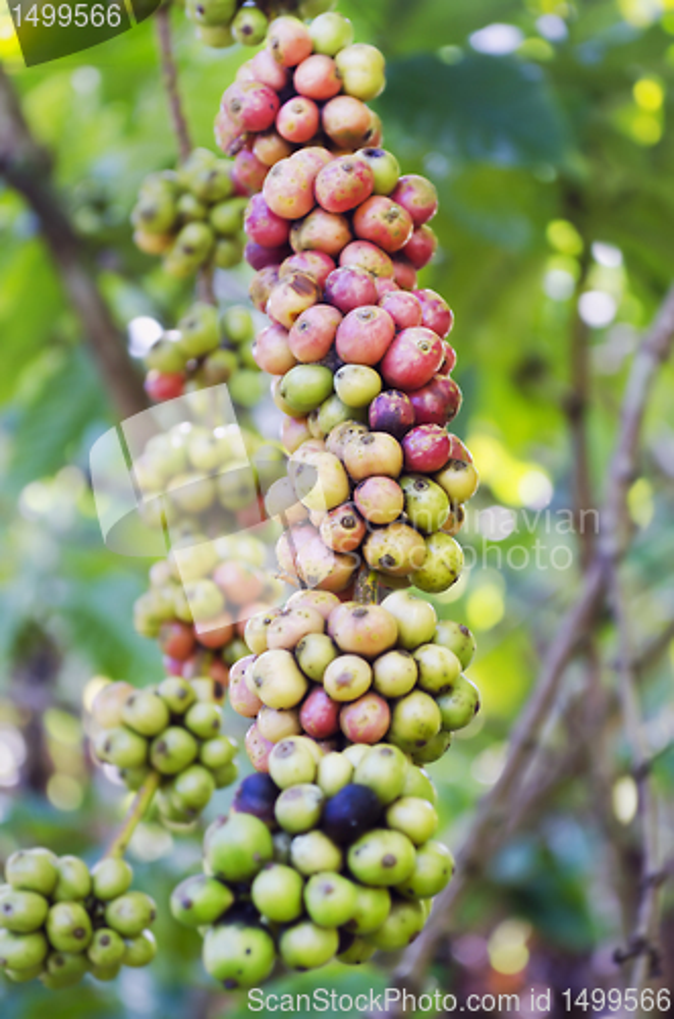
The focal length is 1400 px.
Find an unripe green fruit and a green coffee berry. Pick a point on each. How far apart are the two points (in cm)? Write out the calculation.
Unripe green fruit: at (239, 954), depth ≈ 24.8 cm
Green coffee berry: at (277, 893), depth ≈ 24.9 cm
Gap across the image ≈ 1.3 cm
Depth gap = 24.9 − 24.8 = 0.1 cm
Straight-line distance = √(gap across the image² + depth gap²) = √(1.3² + 0.1²) = 1.3 cm
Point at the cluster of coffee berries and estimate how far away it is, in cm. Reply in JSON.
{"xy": [316, 865], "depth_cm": 25.2}
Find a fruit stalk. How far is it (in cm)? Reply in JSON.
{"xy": [133, 816], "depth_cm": 32.5}
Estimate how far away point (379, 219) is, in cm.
30.5
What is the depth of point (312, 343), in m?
0.29
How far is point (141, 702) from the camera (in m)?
0.34
